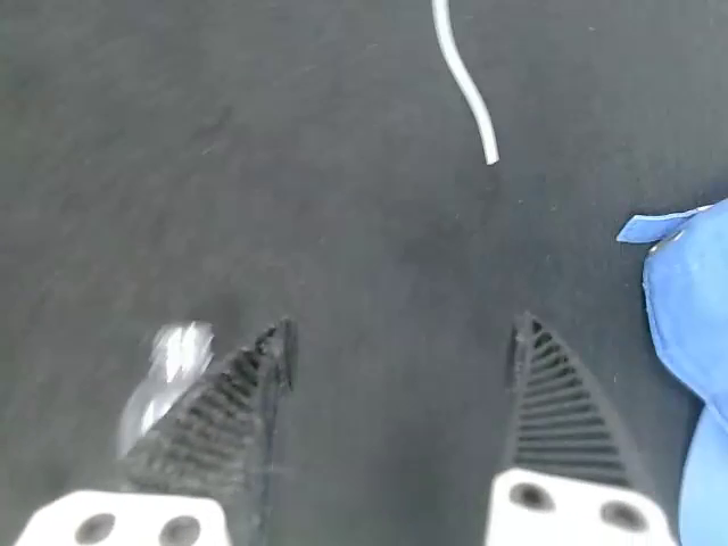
(1) Range to the thin white tube at (460, 79)? Give it in cm. Roughly is fine.
Solution: 26 cm.
(2) Find the distance between the point at (537, 134) and the camera. Give it in cm. Roughly is fine.
Solution: 27 cm.
(3) What is the depth value of the point at (488, 403)? Give it in cm. Roughly is fine.
Solution: 25 cm.
(4) Does the point at (606, 230) sit beyond the 40 cm mark from the camera? (yes/no)
Solution: No.
